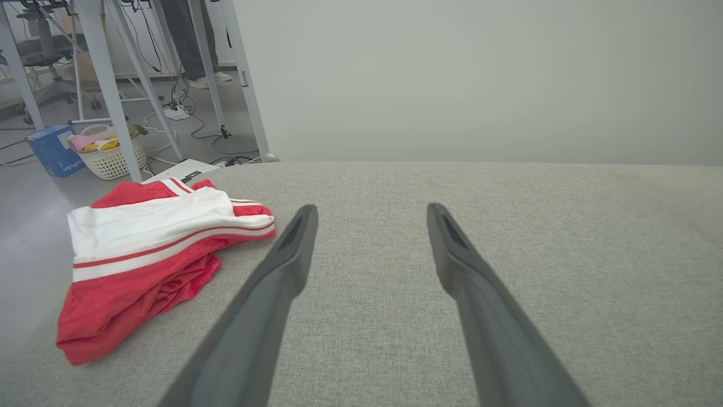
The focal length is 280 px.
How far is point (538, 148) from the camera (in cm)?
60.1
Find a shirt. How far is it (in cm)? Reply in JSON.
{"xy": [152, 249], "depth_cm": 21.1}
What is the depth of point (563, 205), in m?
0.32
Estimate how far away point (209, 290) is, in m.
0.25
